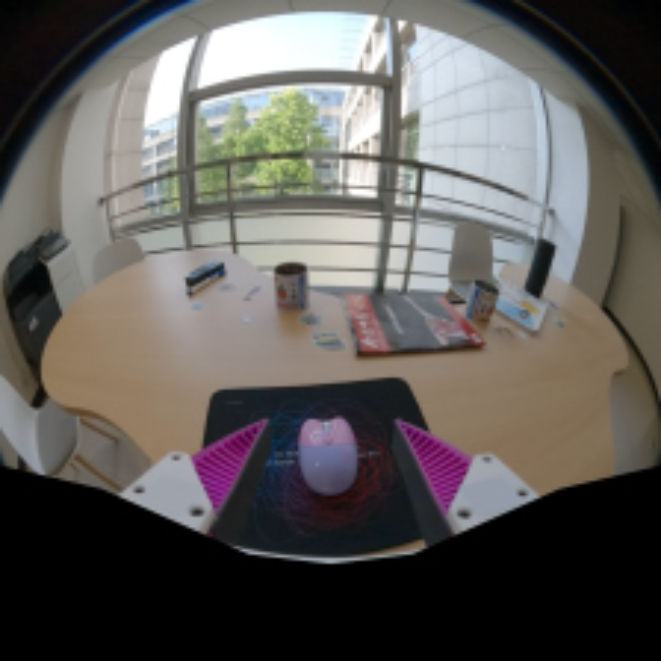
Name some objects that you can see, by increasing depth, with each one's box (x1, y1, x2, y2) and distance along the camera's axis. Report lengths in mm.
1. black mouse pad: [204, 378, 428, 558]; 222 mm
2. pink computer mouse: [298, 416, 357, 496]; 258 mm
3. cylindrical tin can: [274, 263, 307, 310]; 499 mm
4. cylindrical tin can: [463, 280, 499, 322]; 504 mm
5. red and gray magazine: [342, 292, 484, 354]; 515 mm
6. black cylindrical bottle: [525, 239, 555, 298]; 615 mm
7. white chair: [449, 221, 493, 298]; 1342 mm

